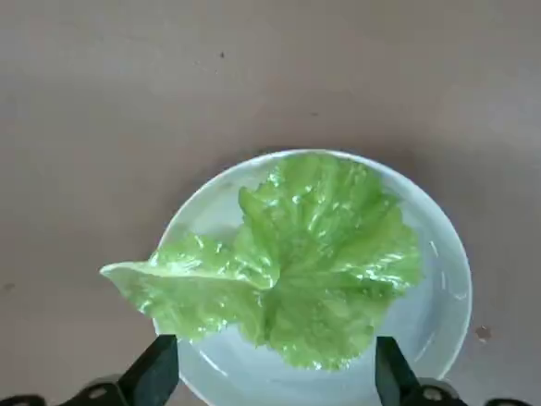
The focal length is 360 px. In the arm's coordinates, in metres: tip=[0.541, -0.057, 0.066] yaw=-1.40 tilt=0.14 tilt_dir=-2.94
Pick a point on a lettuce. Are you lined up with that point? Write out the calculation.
Lettuce: pixel (288, 263)
Spot straight below the gripper: (284, 289)
Gap right in the image ≈ 0.003 m
Gap up in the image ≈ 0.018 m
Image right, in the arm's axes = (cos(yaw), sin(yaw)) = (cos(-1.40), sin(-1.40)) = (0.170, -0.985)
Image up, in the arm's axes = (-sin(yaw), cos(yaw)) = (0.985, 0.170)
Move = gap right × image right + gap up × image up = 0.003 × (0.170, -0.985) + 0.018 × (0.985, 0.170) = (0.018, 0.000) m
Goal = tip + move = (0.541, -0.057) + (0.018, 0.000) = (0.559, -0.057) m
Distance to move = √(0.018² + 0.000²) = 0.018 m
Lined up (within 0.02 m)? 0.018 < 0.02, so yes
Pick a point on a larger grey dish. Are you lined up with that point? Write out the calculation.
Larger grey dish: pixel (434, 297)
Spot straight below the gripper: (284, 289)
Gap right in the image ≈ 0.088 m
Gap up in the image ≈ -0.006 m
Image right, in the arm's axes = (cos(yaw), sin(yaw)) = (cos(-1.40), sin(-1.40)) = (0.170, -0.985)
Image up, in the arm's axes = (-sin(yaw), cos(yaw)) = (0.985, 0.170)
Move = gap right × image right + gap up × image up = 0.088 × (0.170, -0.985) + (-0.006) × (0.985, 0.170) = (0.009, -0.088) m
Goal = tip + move = (0.541, -0.057) + (0.009, -0.088) = (0.550, -0.145) m
Distance to move = √(0.009² + (-0.088)²) = 0.088 m
Lined up (within 0.02 m)? 0.088 ≥ 0.02, so no
